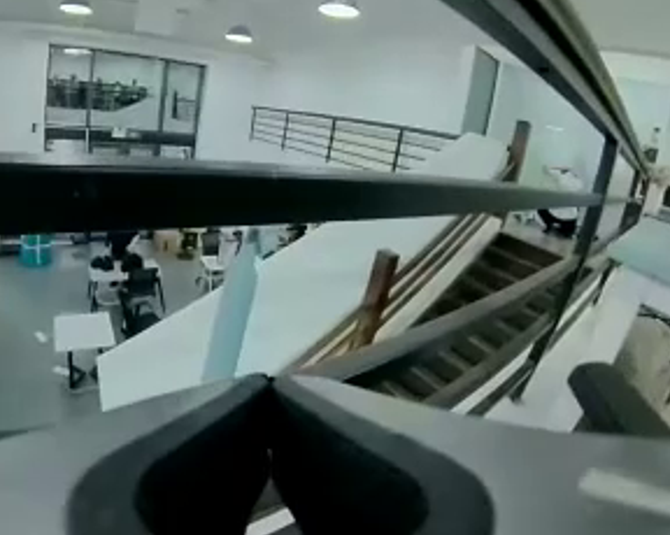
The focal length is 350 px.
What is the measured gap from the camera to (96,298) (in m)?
4.51

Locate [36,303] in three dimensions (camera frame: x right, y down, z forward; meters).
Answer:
(-4.460, 0.735, 4.214)

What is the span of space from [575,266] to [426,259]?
8.355 feet

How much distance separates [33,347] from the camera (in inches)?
142.78

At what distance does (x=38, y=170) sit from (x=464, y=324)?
0.49m

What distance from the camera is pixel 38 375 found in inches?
132.02

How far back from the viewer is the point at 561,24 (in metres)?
0.32

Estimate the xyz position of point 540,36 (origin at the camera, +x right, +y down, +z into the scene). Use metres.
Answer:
(0.233, -0.234, 0.314)

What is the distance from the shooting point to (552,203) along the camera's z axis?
563mm

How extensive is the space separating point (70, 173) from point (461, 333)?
0.48 meters

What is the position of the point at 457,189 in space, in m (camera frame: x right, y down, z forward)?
(0.114, -0.069, 0.321)

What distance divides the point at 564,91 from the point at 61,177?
640 mm

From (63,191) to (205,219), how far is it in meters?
0.07

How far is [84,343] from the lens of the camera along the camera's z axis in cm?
356.6

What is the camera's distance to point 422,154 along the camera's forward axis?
4.98 meters

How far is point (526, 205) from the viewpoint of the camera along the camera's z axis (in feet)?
1.55

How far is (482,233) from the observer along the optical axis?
160.06 inches
